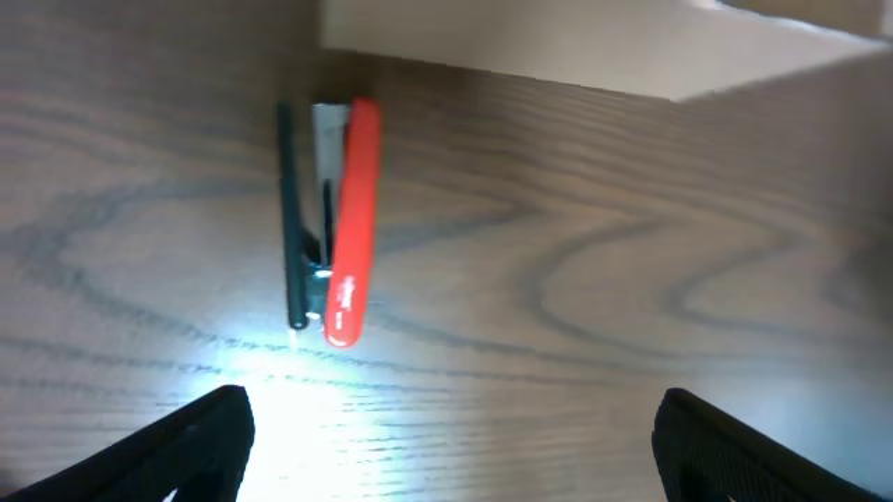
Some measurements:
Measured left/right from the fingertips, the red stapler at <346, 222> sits four centimetres to the left.
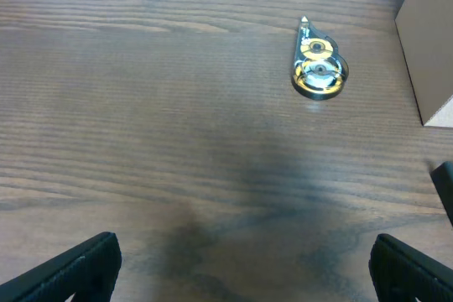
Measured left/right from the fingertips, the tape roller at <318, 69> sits six centimetres to the right.
